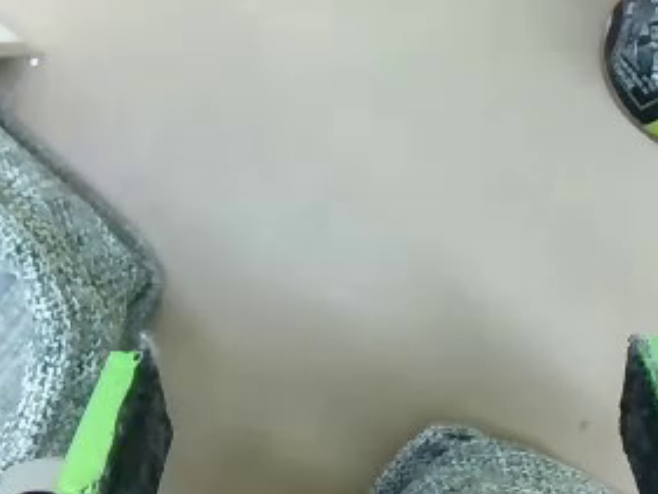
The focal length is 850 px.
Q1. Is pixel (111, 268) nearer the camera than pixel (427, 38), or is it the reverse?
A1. Pixel (111, 268).

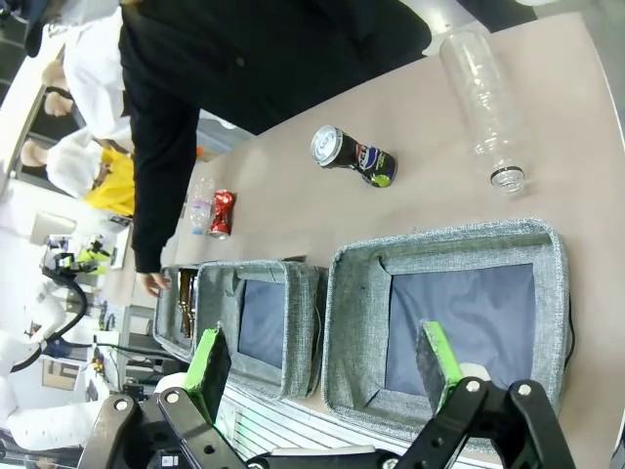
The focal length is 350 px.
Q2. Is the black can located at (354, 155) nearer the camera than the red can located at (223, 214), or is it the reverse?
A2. The black can.

